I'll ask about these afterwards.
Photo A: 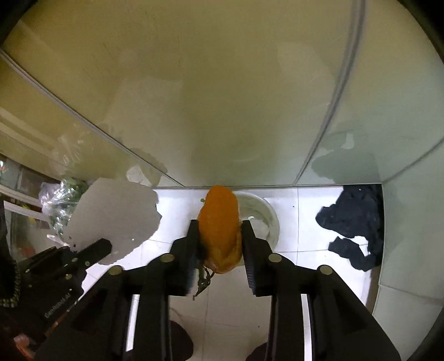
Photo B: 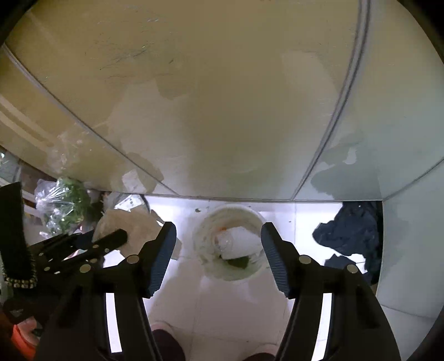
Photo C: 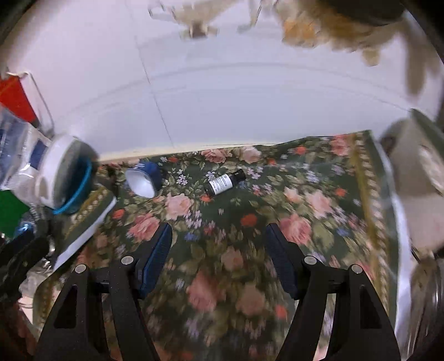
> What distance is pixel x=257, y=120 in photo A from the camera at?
19.4 cm
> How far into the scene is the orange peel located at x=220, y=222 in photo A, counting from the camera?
10.4 cm
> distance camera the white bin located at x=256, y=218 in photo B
37.0 cm
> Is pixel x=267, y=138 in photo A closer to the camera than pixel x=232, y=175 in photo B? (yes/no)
Yes
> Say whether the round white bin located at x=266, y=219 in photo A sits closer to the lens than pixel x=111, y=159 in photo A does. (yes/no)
No
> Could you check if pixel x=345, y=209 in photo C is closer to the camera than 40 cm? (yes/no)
Yes
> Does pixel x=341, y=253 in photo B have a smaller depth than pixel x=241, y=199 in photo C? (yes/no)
No
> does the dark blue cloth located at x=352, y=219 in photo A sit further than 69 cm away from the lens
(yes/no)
No
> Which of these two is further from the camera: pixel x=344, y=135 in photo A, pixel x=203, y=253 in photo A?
Pixel x=344, y=135 in photo A
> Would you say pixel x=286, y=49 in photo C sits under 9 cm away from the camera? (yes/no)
No
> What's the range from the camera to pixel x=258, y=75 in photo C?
22.0 cm
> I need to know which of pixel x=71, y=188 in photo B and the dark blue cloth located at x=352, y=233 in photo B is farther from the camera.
Pixel x=71, y=188 in photo B
